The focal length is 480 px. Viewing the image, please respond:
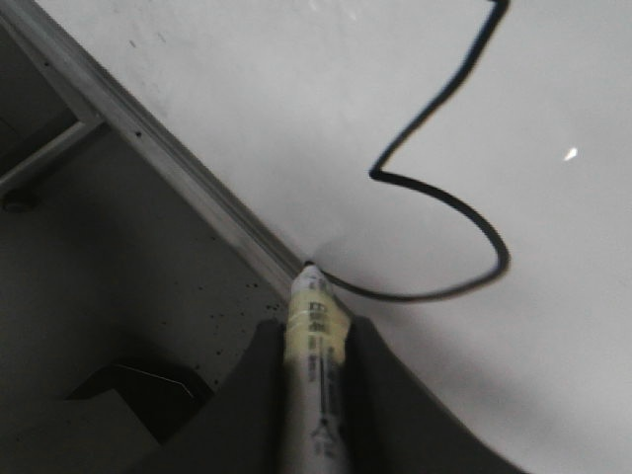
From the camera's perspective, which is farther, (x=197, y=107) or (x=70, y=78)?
(x=70, y=78)

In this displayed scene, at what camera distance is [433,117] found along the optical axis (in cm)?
15.8

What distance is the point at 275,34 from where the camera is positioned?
0.591 feet

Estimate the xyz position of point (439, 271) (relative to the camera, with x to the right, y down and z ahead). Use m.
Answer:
(0.042, 0.016, 0.169)

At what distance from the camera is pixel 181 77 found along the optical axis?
0.685 ft

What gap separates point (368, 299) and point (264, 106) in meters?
0.09

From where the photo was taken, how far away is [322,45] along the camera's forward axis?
17.2 centimetres

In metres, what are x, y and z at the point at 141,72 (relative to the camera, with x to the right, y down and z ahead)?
(-0.081, -0.070, 0.220)

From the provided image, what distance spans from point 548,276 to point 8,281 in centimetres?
118.3

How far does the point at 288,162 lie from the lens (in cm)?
19.1

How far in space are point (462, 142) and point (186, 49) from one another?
0.400 feet

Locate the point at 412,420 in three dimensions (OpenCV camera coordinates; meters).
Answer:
(0.014, 0.030, 0.074)

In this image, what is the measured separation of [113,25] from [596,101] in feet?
0.66

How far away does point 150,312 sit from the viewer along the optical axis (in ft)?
3.42

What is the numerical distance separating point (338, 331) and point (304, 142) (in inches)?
3.17

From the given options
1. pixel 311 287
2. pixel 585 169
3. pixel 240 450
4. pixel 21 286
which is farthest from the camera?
pixel 21 286

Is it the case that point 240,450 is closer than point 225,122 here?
Yes

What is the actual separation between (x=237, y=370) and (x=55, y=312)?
1.12 meters

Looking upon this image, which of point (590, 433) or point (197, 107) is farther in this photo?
point (197, 107)

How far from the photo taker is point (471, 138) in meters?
0.15

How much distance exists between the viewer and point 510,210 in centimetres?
15.2

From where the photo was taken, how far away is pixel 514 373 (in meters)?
0.16

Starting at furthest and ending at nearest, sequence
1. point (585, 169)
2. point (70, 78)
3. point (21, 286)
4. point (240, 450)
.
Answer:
point (21, 286) > point (70, 78) > point (585, 169) > point (240, 450)
